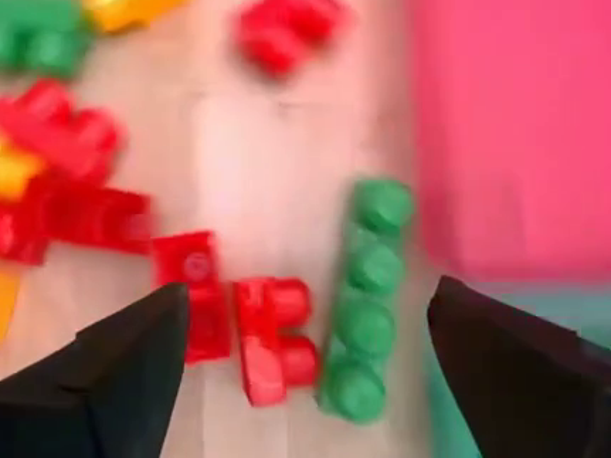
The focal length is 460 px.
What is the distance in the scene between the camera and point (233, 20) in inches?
10.85

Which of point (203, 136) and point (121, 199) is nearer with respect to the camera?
point (121, 199)

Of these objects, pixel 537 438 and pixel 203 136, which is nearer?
pixel 537 438

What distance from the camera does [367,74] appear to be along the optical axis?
11.10 inches

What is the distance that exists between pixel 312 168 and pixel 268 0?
96 millimetres

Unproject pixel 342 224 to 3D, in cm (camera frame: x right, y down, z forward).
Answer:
(2.1, -0.3, 27.2)

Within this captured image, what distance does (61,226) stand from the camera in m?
0.223

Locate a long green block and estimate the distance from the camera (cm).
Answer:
(367,298), 23.8 cm

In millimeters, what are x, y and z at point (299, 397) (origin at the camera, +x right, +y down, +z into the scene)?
(-4, 95, 260)

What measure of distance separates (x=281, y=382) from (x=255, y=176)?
0.378 feet

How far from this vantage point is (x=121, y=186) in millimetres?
259

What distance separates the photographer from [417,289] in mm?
273

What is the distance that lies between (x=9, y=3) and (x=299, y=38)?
0.159 metres

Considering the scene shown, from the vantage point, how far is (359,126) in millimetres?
278

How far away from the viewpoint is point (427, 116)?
0.919ft

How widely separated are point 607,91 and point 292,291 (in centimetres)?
23.1

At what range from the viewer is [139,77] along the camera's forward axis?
0.266 meters

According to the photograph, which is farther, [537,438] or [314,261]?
[314,261]
